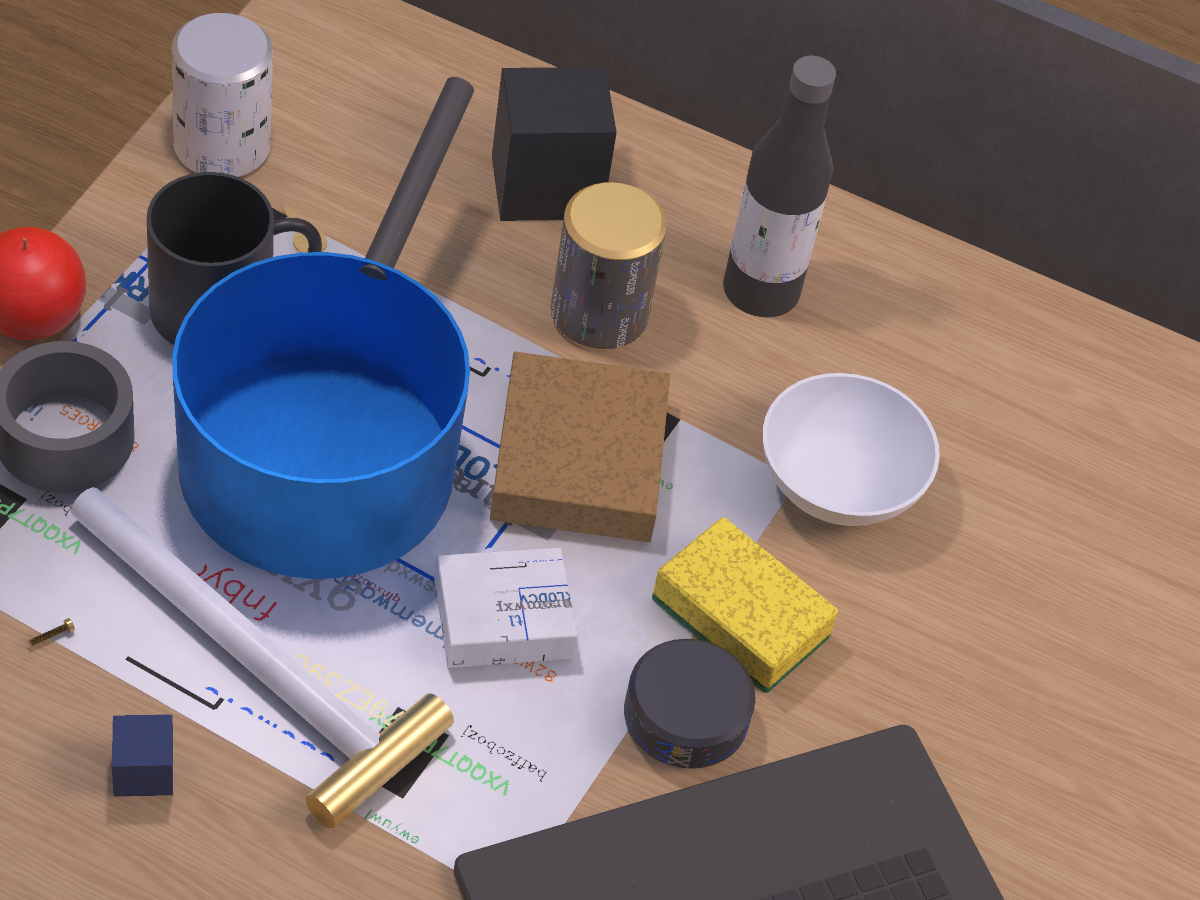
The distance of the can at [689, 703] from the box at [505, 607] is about 0.14 metres.
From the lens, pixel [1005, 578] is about 1.93 metres away.
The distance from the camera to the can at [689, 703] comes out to 1.80 metres.
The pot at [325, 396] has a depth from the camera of 1.96 metres.
